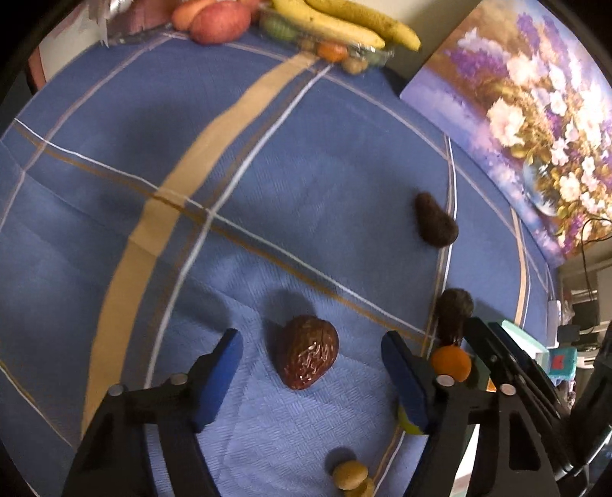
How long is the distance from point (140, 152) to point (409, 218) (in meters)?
0.23

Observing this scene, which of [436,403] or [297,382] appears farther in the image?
[297,382]

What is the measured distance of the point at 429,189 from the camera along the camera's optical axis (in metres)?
0.21

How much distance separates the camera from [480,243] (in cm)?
22.6

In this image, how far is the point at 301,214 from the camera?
0.15 m

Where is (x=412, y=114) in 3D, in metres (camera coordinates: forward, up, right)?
(0.240, 0.205, 0.137)

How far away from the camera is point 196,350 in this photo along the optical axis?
0.12 meters

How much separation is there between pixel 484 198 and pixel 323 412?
1.100 ft

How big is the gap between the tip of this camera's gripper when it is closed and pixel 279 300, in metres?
0.03

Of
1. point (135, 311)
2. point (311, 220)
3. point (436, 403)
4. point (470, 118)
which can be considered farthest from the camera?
point (470, 118)

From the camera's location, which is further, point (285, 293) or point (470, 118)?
point (470, 118)

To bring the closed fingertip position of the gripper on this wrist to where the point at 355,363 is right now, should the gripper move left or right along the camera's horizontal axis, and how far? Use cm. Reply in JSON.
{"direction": "right", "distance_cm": 3.1}

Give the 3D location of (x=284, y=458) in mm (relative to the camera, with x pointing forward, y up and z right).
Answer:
(119, -128, -17)

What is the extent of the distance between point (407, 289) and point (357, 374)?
0.08m

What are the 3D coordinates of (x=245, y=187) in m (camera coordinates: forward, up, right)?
(0.145, 0.054, -0.043)

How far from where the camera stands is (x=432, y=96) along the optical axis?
0.726 ft

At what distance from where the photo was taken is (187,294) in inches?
4.81

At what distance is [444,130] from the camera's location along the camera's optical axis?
10.08 inches

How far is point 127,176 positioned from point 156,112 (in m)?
0.07

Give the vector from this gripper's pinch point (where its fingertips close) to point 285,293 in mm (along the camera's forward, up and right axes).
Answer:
(11, 20, -15)

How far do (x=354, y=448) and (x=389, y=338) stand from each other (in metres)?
0.11

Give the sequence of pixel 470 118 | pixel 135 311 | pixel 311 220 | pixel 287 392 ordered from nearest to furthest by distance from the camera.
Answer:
pixel 135 311 → pixel 287 392 → pixel 311 220 → pixel 470 118

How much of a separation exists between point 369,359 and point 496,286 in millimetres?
208

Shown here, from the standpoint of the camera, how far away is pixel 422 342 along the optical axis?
0.562 feet

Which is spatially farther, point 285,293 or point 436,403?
point 285,293

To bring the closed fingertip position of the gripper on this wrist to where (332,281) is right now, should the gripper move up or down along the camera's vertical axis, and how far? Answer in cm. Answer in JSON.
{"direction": "up", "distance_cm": 2.7}

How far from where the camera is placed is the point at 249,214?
5.63 inches
